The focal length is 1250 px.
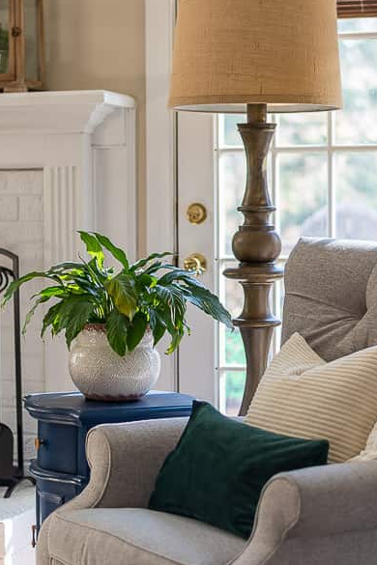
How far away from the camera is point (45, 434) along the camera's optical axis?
310 centimetres

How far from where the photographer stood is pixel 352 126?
12.3 ft

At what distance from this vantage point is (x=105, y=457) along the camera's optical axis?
2.83m

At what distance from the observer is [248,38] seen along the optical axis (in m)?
3.01

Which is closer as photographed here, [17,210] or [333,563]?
[333,563]

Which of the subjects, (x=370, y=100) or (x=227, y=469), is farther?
(x=370, y=100)

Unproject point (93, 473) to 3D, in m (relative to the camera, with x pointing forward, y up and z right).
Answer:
(2.86, -0.44, -0.22)

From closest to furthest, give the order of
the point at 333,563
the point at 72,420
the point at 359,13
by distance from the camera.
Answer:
1. the point at 333,563
2. the point at 72,420
3. the point at 359,13

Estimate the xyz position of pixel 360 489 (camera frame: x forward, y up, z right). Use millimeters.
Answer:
(2386, -393, 327)

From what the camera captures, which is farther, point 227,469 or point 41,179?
point 41,179

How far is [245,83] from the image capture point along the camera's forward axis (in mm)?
3008

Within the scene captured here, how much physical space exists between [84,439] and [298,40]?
1.11 meters

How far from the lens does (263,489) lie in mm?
2432

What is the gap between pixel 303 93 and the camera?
3048mm

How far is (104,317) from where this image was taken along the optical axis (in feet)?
10.1

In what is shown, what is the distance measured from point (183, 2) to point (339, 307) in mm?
863

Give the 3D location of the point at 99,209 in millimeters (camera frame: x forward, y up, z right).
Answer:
(3930, 232, -283)

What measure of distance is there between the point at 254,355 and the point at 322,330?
1.07ft

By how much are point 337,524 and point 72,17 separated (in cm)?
215

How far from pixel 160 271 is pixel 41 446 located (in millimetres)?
1006

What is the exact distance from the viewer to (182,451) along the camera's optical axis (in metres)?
2.76

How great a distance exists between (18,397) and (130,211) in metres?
0.67

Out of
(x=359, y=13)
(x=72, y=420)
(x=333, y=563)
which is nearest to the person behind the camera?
(x=333, y=563)
